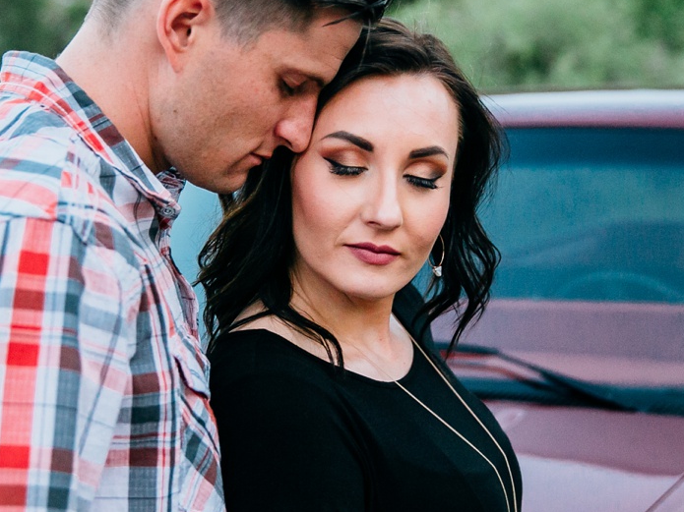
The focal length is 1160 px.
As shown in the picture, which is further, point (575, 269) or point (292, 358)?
point (575, 269)

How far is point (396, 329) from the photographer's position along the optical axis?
1.74 m

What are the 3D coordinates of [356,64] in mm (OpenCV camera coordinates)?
(20, -258, 1574)

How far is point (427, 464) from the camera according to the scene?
4.64 ft

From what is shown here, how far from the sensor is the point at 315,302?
158cm

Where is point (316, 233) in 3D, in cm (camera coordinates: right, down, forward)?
(-3, -3, 157)

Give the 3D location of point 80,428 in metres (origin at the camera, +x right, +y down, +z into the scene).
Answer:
(-0.23, 0.15, 1.02)

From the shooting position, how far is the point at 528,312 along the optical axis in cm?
270

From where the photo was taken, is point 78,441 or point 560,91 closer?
point 78,441

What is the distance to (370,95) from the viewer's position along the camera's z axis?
1.57 meters

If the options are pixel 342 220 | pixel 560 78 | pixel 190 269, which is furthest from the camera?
pixel 560 78

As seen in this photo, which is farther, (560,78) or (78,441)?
(560,78)

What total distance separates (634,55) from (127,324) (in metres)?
14.2

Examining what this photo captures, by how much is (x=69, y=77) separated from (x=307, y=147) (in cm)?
36

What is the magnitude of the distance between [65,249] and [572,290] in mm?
1869

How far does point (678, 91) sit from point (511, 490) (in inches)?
74.5

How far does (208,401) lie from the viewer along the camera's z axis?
1270 millimetres

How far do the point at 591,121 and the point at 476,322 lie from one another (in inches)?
29.5

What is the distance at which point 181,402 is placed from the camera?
1.19 m

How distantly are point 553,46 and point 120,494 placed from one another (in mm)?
13752

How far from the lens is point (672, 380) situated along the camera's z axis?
2.52 metres

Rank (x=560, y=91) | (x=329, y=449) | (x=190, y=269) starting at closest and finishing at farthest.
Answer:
(x=329, y=449)
(x=190, y=269)
(x=560, y=91)

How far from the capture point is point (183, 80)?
1337mm
